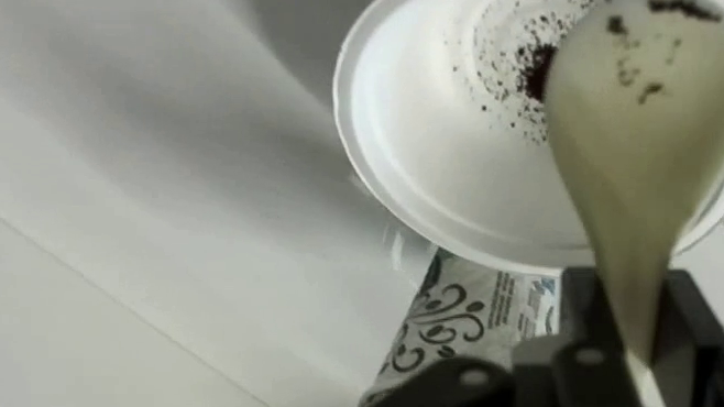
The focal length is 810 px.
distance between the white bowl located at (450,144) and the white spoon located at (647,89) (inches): 8
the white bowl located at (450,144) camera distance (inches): 14
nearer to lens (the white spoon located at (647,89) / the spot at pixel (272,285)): white spoon located at (647,89)
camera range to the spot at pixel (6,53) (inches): 18
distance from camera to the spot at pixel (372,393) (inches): 13
